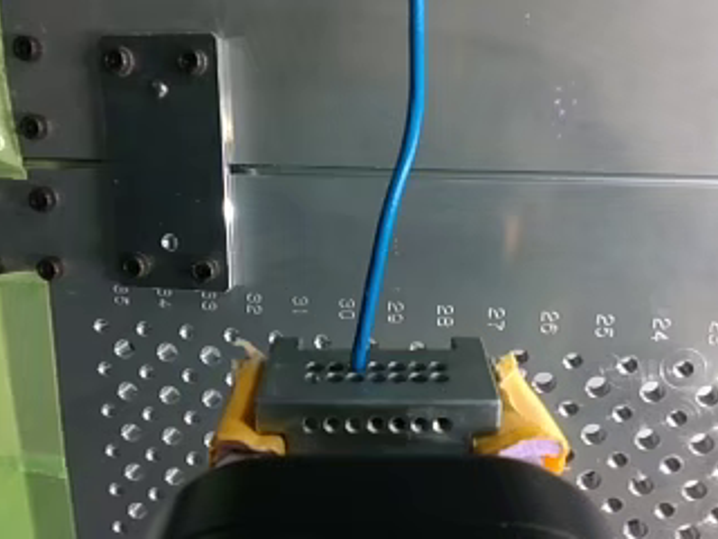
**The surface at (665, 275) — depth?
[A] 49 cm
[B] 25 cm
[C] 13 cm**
B

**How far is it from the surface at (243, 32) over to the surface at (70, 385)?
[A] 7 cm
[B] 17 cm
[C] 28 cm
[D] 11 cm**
B

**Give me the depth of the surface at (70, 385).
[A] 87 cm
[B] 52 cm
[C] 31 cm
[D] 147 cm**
C

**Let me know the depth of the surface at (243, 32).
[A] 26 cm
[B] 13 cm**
A

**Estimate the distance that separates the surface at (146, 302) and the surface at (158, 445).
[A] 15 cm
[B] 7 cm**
B

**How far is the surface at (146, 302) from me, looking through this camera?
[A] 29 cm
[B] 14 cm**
A

